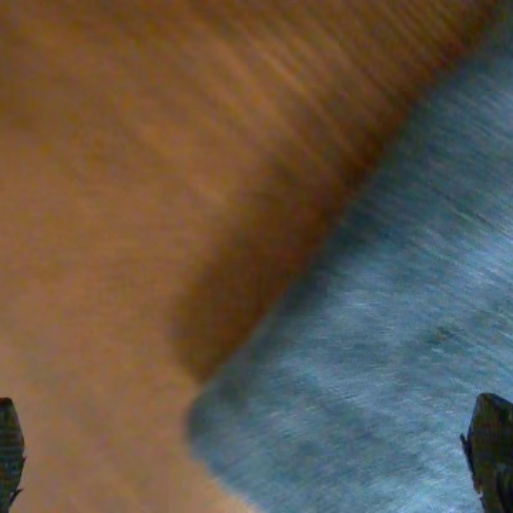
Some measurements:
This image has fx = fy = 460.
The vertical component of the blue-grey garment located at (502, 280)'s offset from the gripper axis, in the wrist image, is 1.3cm up.
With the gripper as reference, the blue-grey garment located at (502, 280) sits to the right.
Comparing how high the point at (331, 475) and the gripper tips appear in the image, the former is lower.
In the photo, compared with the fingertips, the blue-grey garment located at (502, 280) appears higher.
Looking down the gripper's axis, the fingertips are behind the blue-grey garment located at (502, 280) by 3.6cm.
